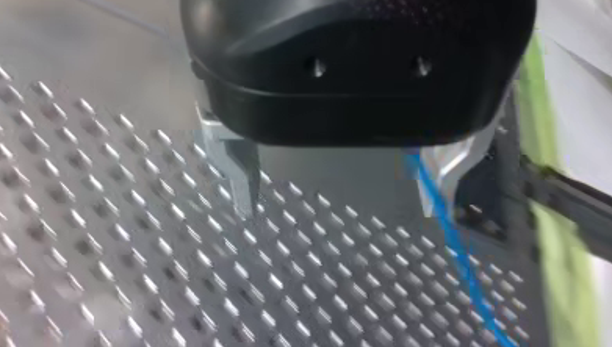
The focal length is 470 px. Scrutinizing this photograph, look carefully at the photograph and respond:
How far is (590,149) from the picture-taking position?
1.569 feet

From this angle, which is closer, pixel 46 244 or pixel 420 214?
pixel 46 244

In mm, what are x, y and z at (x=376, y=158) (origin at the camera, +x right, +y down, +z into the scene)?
(48, -10, 323)

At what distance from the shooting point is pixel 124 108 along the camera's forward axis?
0.249 m

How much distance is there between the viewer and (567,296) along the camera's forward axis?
1.153 feet

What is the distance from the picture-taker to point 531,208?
38.1 centimetres

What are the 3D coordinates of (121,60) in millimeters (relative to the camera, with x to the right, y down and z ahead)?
(-101, -62, 262)

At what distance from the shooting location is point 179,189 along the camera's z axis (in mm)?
242

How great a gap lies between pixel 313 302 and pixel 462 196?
0.496ft

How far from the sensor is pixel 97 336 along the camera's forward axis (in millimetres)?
195

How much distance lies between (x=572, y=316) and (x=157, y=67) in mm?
330

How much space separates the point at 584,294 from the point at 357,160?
0.688 feet

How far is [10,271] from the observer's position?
19.1cm

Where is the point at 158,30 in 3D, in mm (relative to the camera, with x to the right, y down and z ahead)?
(-87, -85, 284)

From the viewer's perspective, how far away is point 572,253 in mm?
375

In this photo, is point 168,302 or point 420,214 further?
point 420,214

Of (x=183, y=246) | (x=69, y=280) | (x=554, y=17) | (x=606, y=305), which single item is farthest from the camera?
(x=554, y=17)

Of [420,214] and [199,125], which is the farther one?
[420,214]

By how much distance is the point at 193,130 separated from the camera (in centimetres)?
26.3

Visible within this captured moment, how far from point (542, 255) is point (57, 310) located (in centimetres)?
32.6

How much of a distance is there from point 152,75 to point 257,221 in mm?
101

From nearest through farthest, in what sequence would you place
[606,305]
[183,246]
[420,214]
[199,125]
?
[183,246] → [199,125] → [420,214] → [606,305]

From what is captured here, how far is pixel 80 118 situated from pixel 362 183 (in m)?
0.167
